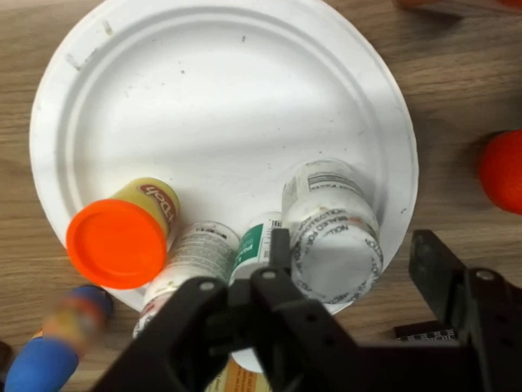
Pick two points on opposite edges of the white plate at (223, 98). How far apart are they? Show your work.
Actual span ≈ 20.3 cm
Edge pixels: (32, 110), (413, 136)
Apparent span = √((413 − 32)² + (136 − 110)²) = 382 px
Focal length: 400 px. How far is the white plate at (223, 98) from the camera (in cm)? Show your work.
Depth = focal length × actual span ÷ apparent span = 400 × 20.3 ÷ 382 = 21.3 cm
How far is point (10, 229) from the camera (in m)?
0.268
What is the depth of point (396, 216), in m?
0.227
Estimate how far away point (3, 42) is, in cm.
22.0
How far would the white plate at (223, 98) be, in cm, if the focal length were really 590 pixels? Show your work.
Depth = focal length × actual span ÷ apparent span = 590 × 20.3 ÷ 382 = 31.4 cm
